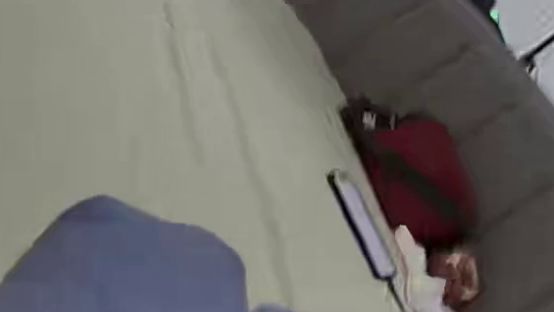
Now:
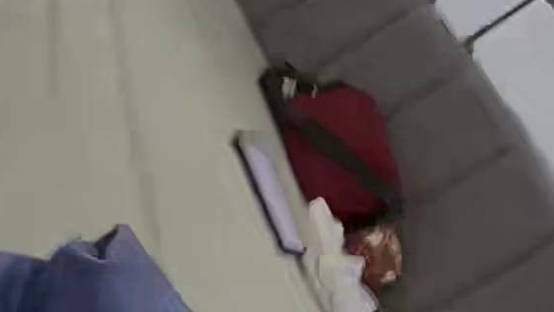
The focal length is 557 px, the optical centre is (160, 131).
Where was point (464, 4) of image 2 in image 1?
[521, 18]
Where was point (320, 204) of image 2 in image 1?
[403, 231]
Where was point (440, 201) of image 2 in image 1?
[511, 220]
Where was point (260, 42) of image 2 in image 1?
[338, 79]
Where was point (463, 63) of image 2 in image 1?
[526, 86]
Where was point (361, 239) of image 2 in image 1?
[442, 261]
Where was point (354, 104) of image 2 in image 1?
[429, 132]
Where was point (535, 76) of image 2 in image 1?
out of view
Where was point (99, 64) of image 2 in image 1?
[222, 130]
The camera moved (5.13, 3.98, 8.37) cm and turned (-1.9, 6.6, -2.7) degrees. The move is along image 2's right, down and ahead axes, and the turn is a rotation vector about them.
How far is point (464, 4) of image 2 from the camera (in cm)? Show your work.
In image 1: (521, 18)
Lens distortion: too large to triangulate
Depth by eye ≈ 622.3 cm
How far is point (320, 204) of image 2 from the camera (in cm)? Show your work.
In image 1: (403, 231)
Lens distortion: too large to triangulate
Depth by eye ≈ 76.7 cm
